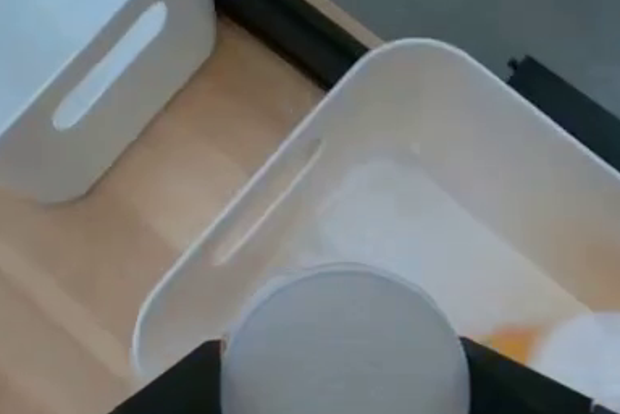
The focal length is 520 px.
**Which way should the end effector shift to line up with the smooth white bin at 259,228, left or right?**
left

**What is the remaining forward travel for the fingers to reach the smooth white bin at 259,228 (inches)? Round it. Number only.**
4

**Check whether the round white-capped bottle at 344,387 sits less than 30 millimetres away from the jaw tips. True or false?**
True

